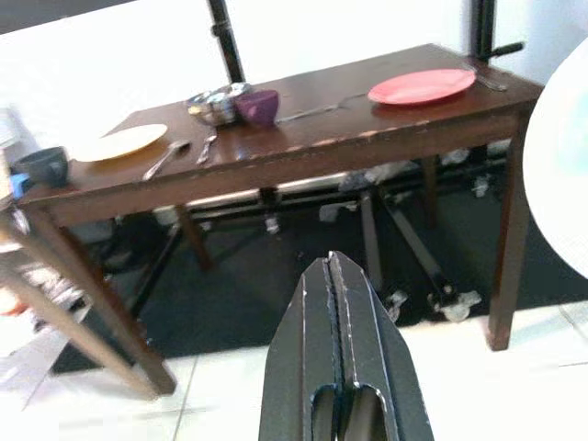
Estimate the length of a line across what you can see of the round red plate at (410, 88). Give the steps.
True size ≈ 20.5 cm
Edge pixels: (367, 95), (475, 80)
Apparent size = √((475 - 367)² + (95 - 80)²) = 109 px
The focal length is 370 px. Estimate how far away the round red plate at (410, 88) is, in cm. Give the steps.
Distance from the camera = focal length × true size / apparent size = 370 × 20.5 / 109 = 69.6 cm
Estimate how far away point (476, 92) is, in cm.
67.6
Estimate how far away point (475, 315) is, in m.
1.03
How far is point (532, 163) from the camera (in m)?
0.24
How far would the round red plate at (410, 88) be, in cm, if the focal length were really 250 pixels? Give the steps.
Distance from the camera = focal length × true size / apparent size = 250 × 20.5 / 109 = 47.0 cm
